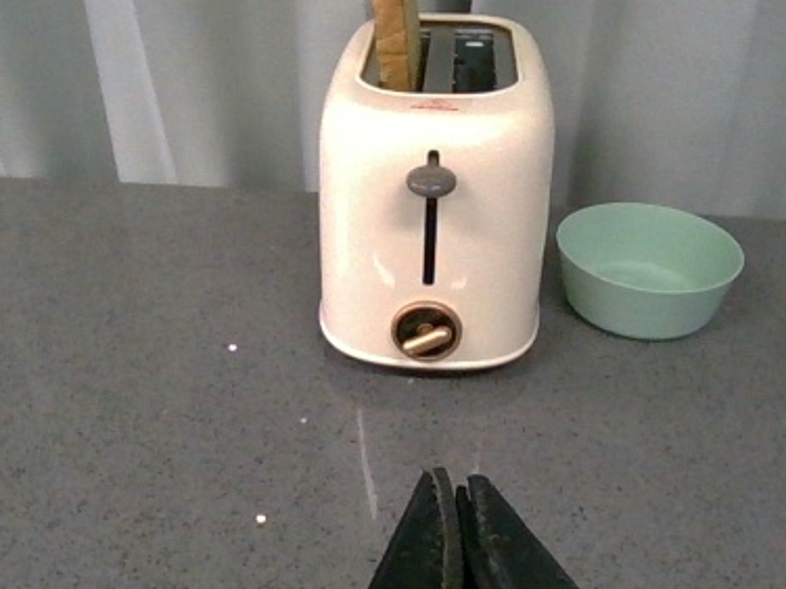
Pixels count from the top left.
Q: Do you know how wide the green bowl at <646, 266> is? Answer in a sentence.
A: Measured across, the green bowl at <646, 266> comes to 11.3 cm.
Q: Camera-to-cream toaster at <435, 199> range? Answer in a sentence.
A: Relative to the camera, the cream toaster at <435, 199> sits at a depth of 42.0 cm.
Q: distance camera the green bowl at <646, 266>
Answer in a sentence.
A: The scene depth at the green bowl at <646, 266> is 60.4 cm.
